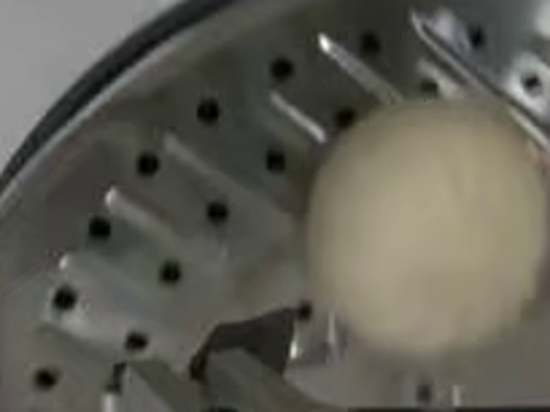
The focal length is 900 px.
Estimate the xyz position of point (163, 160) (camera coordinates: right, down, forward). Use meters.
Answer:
(-0.031, -0.014, 0.266)

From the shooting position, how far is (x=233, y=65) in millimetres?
261

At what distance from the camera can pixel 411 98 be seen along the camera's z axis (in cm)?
27.1

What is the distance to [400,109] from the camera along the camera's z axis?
262 millimetres

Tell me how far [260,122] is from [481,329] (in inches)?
3.45

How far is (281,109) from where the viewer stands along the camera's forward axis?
268mm

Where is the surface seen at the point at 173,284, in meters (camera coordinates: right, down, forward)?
(-0.028, 0.022, 0.278)

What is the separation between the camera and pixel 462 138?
24.7 centimetres

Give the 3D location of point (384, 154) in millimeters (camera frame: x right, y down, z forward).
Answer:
(31, -14, 249)

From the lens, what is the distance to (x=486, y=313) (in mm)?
247

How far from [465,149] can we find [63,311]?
12.4 cm

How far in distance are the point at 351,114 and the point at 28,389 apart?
12.2 cm

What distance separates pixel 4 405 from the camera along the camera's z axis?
27.9 centimetres

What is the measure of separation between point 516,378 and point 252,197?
113mm

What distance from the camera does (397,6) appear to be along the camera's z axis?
263mm

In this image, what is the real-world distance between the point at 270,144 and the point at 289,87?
0.018m

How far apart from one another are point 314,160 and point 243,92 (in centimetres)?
3.0

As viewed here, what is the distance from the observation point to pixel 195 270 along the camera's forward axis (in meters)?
0.277
